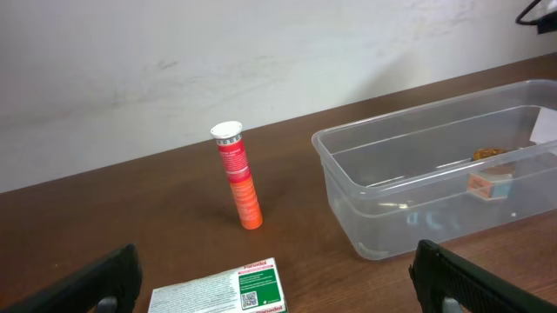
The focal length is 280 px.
With 600 mm more along my pointing direction, would I still be short of the container located at <399, 164>? Reply YES or NO. NO.
Tell me the sideways distance I'd have to cover to line up with the container located at <399, 164>. It's 163 mm right.
